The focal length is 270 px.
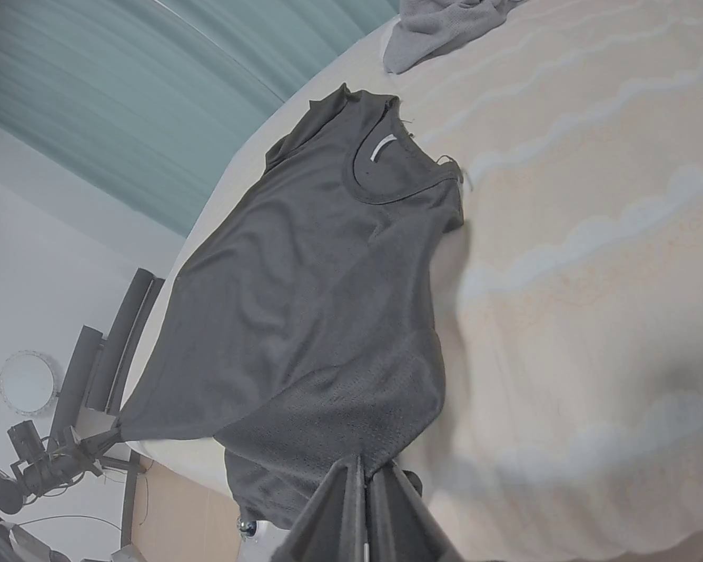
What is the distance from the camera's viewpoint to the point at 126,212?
200.0 cm

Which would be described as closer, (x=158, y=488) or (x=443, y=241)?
(x=443, y=241)

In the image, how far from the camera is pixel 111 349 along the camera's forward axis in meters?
1.62

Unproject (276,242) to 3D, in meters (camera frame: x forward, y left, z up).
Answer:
(0.282, 0.078, 0.041)

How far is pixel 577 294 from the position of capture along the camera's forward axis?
0.09m

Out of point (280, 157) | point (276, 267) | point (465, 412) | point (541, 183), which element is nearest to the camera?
point (465, 412)

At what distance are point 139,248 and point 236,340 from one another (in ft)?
8.23

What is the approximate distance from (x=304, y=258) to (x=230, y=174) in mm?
918

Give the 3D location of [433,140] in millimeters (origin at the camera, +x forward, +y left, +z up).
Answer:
(201, -63, 112)

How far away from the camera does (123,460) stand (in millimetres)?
1444

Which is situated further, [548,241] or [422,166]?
[422,166]

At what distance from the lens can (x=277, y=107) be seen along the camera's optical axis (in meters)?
1.54

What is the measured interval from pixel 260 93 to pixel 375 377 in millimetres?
1871

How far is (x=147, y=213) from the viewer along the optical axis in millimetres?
2161

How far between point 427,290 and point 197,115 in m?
2.08

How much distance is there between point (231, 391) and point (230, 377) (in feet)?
0.05

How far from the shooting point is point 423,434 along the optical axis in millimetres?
102

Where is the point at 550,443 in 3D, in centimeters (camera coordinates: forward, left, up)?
(7.0, -6.9, -5.4)

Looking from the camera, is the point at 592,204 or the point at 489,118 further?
the point at 489,118

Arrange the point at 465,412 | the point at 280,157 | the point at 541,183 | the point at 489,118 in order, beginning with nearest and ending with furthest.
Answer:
the point at 465,412
the point at 541,183
the point at 489,118
the point at 280,157

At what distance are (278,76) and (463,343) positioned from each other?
1816mm

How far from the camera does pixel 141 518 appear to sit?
3.932ft

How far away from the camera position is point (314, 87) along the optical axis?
797 millimetres
